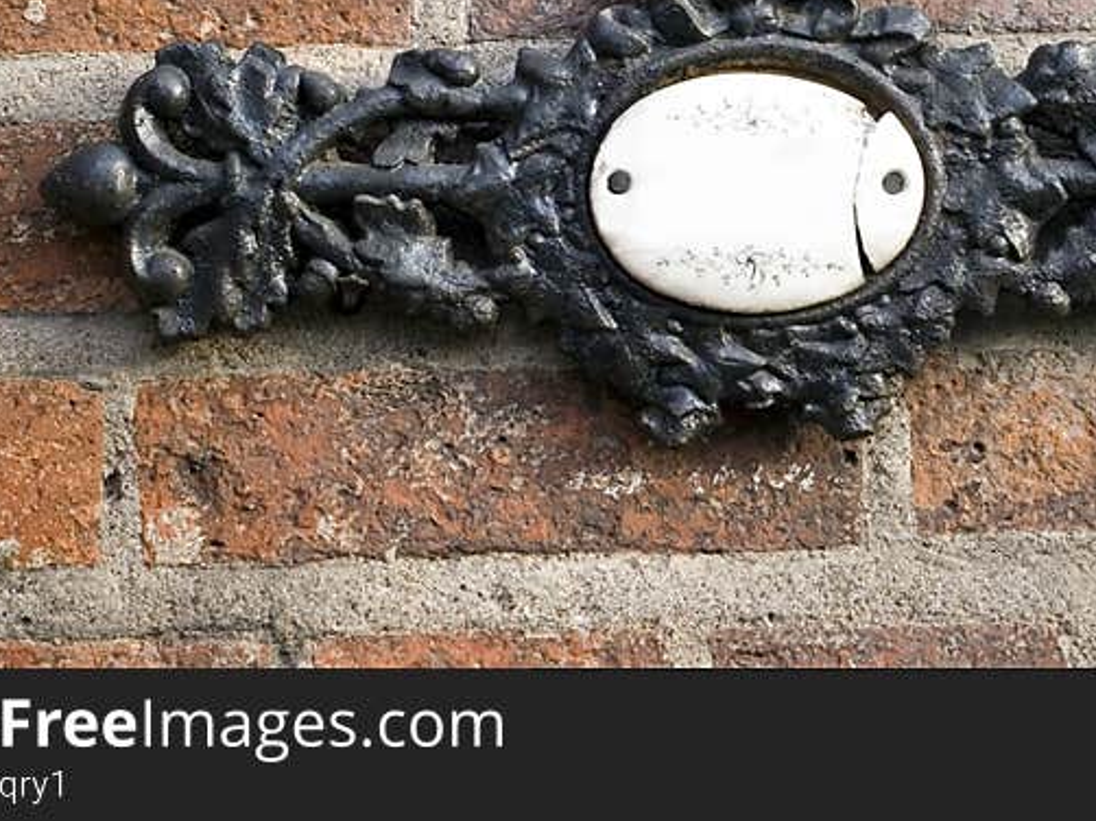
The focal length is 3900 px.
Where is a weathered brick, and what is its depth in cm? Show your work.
Pixel: (463, 470)
Edge pixels: (143, 457), (856, 490)
Size in the image = √((856 − 143)² + (490 − 457)²) = 714 px
Real size ≈ 22.9 cm
Depth = focal length × real size ÷ size in the image = 3900 × 22.9 ÷ 714 = 125.1 cm
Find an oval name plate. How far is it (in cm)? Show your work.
Pixel: (756, 193)
Edge pixels: (590, 188), (922, 193)
Size in the image = √((922 − 590)² + (193 − 188)²) = 332 px
Real size ≈ 10.6 cm
Depth = focal length × real size ÷ size in the image = 3900 × 10.6 ÷ 332 = 124.5 cm
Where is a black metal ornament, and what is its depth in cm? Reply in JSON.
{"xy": [765, 5], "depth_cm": 125.2}
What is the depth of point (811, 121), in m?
1.244
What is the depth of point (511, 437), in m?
1.252
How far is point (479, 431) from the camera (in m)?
1.251
